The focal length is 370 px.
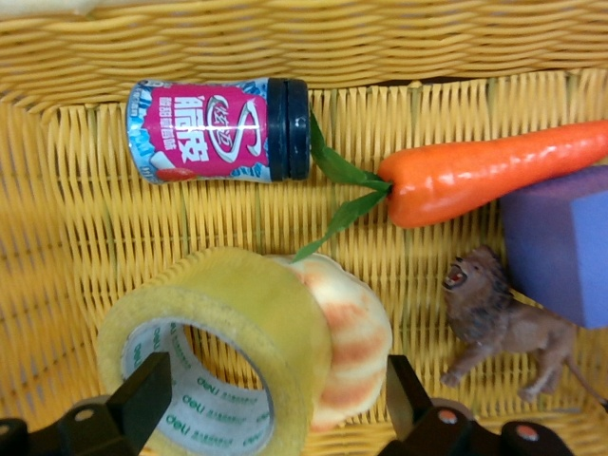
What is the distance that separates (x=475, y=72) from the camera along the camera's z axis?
0.623 ft

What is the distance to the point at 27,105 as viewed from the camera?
0.191 m

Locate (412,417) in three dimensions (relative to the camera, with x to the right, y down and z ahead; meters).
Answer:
(0.033, 0.058, 0.113)

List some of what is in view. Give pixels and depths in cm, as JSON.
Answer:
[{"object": "toy lion", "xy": [499, 317], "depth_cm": 19.9}, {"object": "striped croissant toy", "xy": [354, 342], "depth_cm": 19.4}, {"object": "tape", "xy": [223, 351], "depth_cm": 23.1}]

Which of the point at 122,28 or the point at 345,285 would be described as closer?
the point at 122,28

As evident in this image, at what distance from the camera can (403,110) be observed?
0.654ft

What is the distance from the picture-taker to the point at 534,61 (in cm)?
18.1

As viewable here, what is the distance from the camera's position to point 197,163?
16.6 cm

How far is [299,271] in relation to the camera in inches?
7.76

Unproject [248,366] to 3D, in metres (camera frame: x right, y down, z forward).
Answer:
(-0.037, 0.088, 0.235)

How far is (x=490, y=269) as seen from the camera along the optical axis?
0.653ft

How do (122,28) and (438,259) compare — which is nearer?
(122,28)

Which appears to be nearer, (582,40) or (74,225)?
(582,40)

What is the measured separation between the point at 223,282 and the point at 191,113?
7.5 cm

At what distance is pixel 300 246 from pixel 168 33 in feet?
0.414

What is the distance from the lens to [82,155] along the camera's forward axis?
204 mm

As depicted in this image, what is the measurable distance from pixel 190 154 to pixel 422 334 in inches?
6.76

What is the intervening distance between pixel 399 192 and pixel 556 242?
77mm
